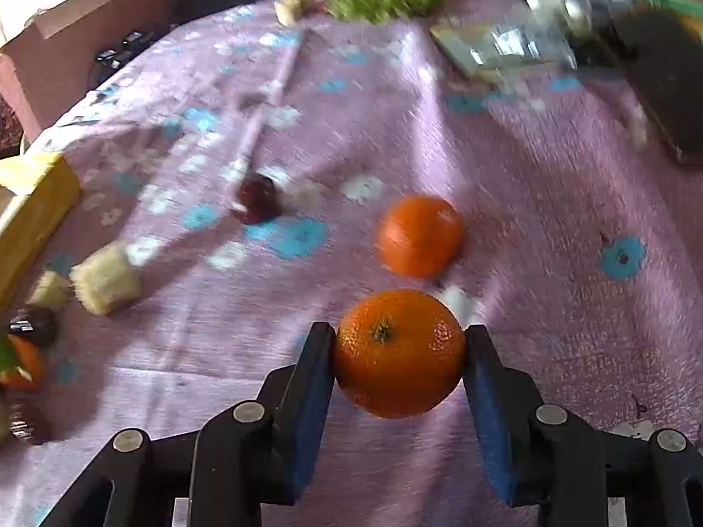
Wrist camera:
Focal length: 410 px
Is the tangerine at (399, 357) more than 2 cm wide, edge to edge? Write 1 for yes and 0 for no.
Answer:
1
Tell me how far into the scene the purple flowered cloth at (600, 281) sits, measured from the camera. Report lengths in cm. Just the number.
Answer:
15.6
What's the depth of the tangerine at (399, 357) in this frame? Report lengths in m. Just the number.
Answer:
0.098
